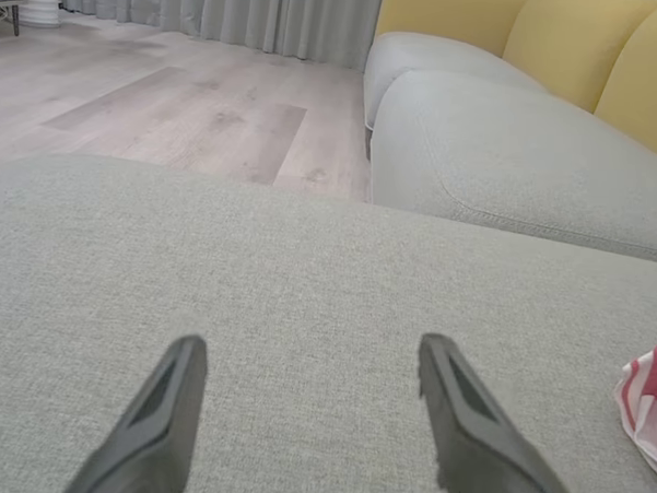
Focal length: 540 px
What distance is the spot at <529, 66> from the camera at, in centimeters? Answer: The depth is 225.0 centimeters.
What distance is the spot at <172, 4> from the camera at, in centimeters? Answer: The depth is 364.2 centimeters.
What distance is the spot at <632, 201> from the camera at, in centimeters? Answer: The depth is 73.5 centimeters.
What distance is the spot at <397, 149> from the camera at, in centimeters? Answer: The depth is 108.8 centimeters.
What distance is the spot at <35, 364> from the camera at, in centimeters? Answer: The depth is 23.2 centimeters.
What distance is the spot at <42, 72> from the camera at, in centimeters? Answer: The depth is 213.8 centimeters.
